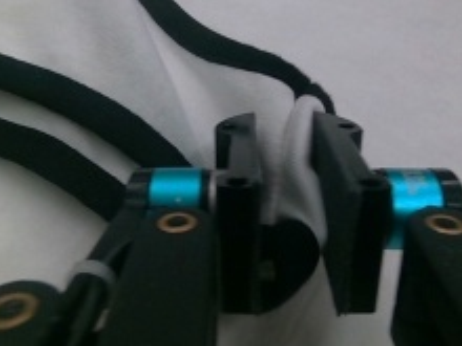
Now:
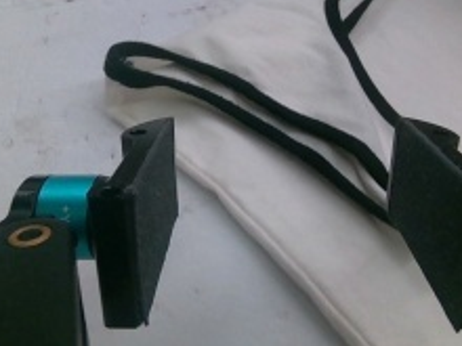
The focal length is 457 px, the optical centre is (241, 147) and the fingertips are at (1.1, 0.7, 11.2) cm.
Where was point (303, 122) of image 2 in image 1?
[23, 84]
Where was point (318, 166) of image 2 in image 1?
[50, 176]
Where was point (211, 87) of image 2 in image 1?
out of view
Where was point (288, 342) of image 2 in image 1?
out of view
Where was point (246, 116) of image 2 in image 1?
out of view
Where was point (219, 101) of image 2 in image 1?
out of view
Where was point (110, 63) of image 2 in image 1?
out of view
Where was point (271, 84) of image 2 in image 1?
out of view
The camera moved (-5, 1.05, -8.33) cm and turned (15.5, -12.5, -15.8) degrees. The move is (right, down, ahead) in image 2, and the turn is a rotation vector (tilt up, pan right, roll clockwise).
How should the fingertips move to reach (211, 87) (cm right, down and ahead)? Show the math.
In image 1: out of view, so can't triangulate
Depth by eye: about 22.1 cm
Right of the camera = (x - centre x) * depth / focal length = (211 - 241) * 22.1 / 457 = -1.5 cm
Down from the camera = (y - centre y) * depth / focal length = (87 - 147) * 22.1 / 457 = -2.9 cm
Offset = (right, down, depth) - fingertips = (-1.5, -2.9, 22.1) - (1.1, 0.7, 11.2) = (-2.6, -3.6, 10.9) cm
Is that point where the fingertips would close? no
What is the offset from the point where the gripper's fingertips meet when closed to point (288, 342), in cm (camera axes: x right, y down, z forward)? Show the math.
In image 1: out of view, so can't triangulate
Depth by eye: about 14.7 cm
Right of the camera = (x - centre x) * depth / focal length = (288 - 241) * 14.7 / 457 = 1.5 cm
Down from the camera = (y - centre y) * depth / focal length = (342 - 147) * 14.7 / 457 = 6.3 cm
Offset = (right, down, depth) - fingertips = (1.5, 6.3, 14.7) - (1.1, 0.7, 11.2) = (0.4, 5.6, 3.5) cm
Is that point where the fingertips would close? no
